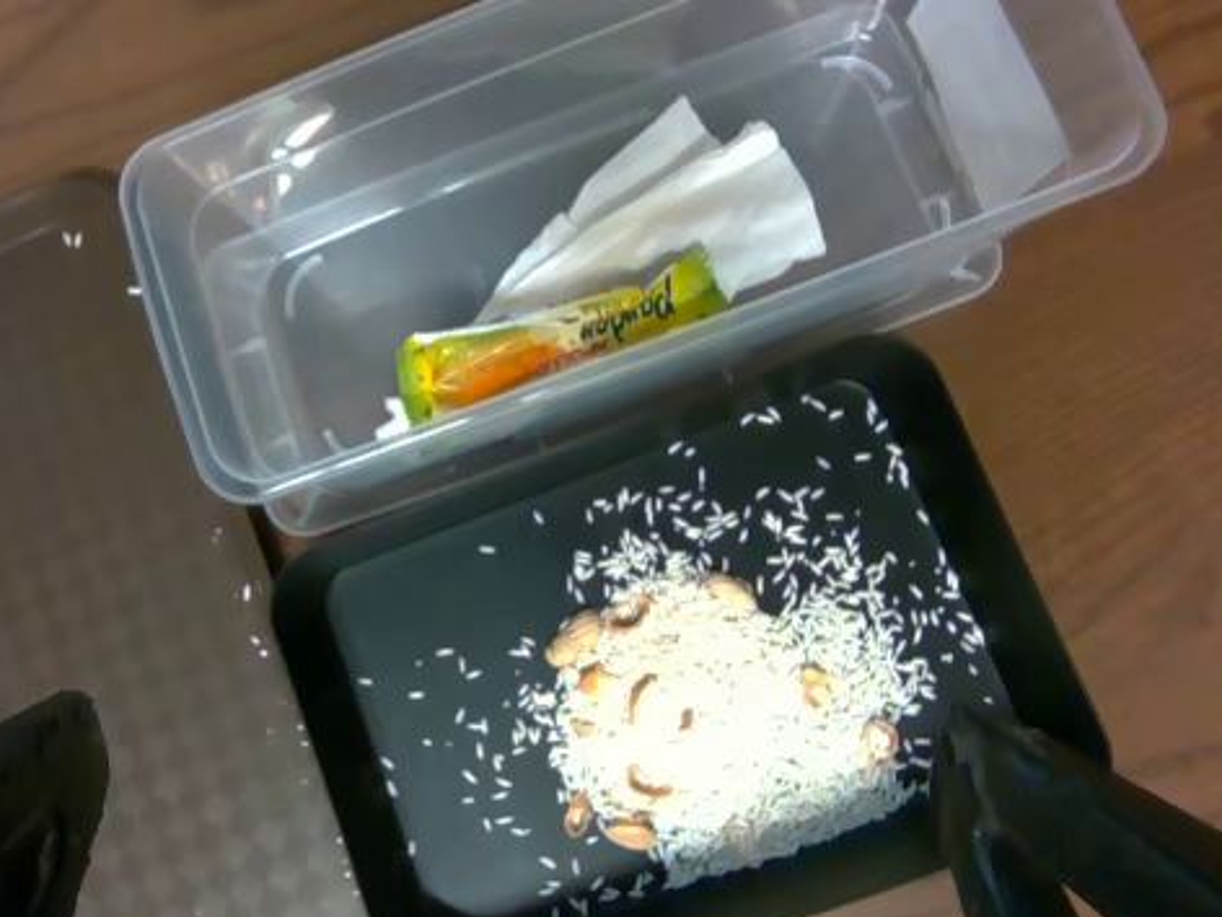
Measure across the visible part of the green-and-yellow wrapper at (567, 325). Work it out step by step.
Physical size ~ 13.1 cm
Endpoints: (399, 385), (709, 276)
Size in the image = sqrt((709 - 399)**2 + (385 - 276)**2) = 329 px
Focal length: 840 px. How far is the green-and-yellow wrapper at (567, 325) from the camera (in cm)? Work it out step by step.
Depth = focal length * physical size / size in the image = 840 * 13.1 / 329 = 33.4 cm
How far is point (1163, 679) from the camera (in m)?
0.32
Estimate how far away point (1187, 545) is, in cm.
32.9
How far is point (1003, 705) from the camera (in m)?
0.33
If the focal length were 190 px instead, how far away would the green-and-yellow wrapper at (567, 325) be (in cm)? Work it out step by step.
Depth = focal length * physical size / size in the image = 190 * 13.1 / 329 = 7.6 cm
